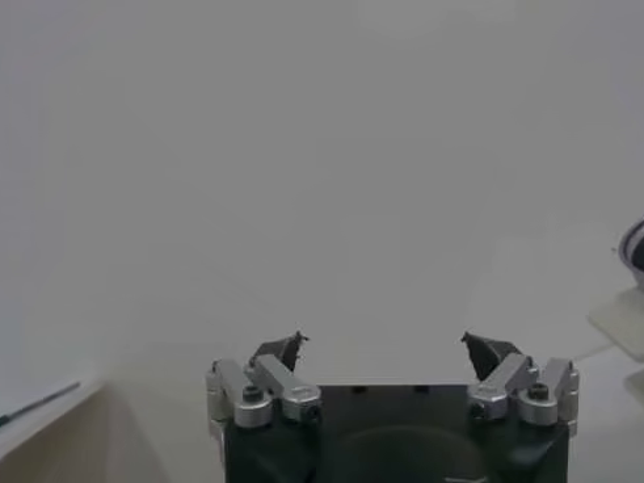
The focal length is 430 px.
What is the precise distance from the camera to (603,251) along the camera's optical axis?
56.8 centimetres

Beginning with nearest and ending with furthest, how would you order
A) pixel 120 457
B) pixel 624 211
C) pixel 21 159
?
1. pixel 624 211
2. pixel 21 159
3. pixel 120 457

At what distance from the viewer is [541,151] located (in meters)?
0.556

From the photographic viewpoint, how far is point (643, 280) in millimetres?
276

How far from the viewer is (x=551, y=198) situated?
565mm

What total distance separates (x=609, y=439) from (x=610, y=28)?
19.75 inches

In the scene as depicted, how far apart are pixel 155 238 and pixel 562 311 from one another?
58.8 cm

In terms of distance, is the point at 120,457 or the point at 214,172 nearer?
the point at 214,172

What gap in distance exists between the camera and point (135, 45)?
23.12 inches

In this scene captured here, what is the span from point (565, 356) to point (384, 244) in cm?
31.0

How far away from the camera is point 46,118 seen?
2.013 feet

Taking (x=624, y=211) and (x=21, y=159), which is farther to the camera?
(x=21, y=159)

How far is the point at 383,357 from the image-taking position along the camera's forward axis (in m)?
0.631

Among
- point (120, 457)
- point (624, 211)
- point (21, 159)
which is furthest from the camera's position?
point (120, 457)

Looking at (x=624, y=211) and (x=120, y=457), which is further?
(x=120, y=457)

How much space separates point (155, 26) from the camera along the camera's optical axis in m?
0.581

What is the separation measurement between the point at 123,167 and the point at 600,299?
691 mm

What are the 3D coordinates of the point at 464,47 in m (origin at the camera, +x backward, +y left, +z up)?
(-0.545, -0.186, 0.251)

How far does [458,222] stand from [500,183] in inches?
3.05

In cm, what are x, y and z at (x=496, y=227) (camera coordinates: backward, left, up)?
(-58.0, -24.3, 1.9)

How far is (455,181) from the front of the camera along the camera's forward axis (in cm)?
57.6

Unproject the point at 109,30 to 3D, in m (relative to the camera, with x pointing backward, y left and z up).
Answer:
(-0.587, 0.276, 0.274)

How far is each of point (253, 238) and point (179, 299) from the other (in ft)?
0.475
